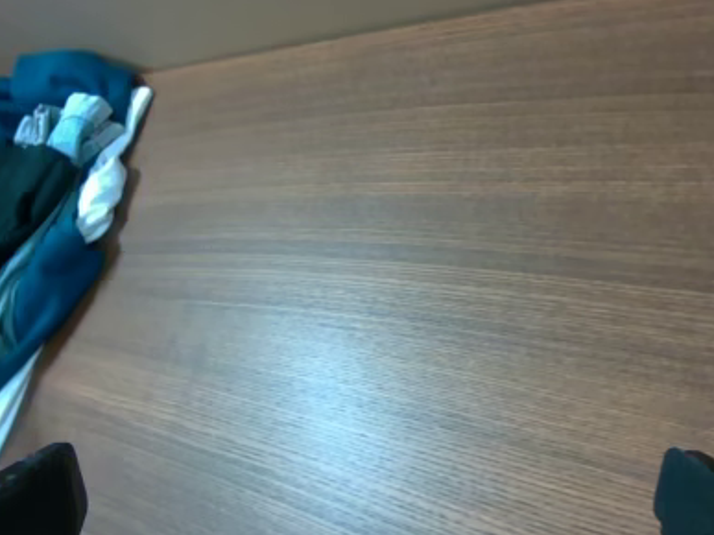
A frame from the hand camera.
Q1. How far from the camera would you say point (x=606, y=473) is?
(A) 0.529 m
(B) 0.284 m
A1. (B) 0.284 m

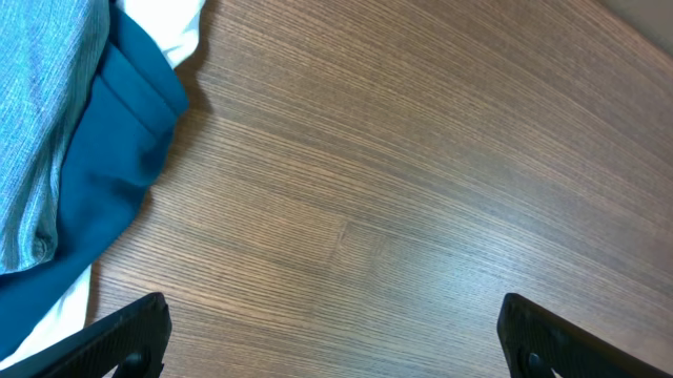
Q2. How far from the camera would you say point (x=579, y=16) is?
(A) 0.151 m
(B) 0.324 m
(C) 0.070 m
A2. (B) 0.324 m

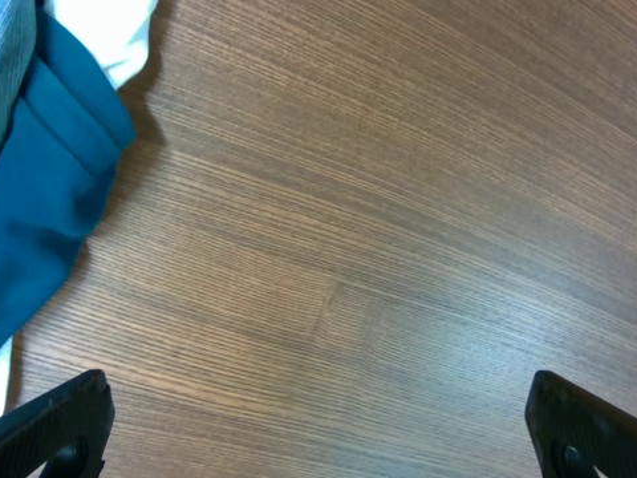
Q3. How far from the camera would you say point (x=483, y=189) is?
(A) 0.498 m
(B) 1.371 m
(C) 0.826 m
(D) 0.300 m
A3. (D) 0.300 m

